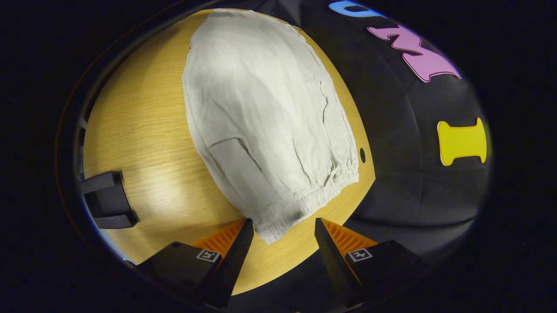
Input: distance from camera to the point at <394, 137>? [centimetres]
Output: 36.5
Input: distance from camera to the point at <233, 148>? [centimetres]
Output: 13.2
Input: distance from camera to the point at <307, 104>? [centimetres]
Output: 22.6
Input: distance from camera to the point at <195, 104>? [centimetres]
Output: 11.3
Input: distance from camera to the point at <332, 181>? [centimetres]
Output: 22.0
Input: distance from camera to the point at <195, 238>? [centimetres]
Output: 9.4
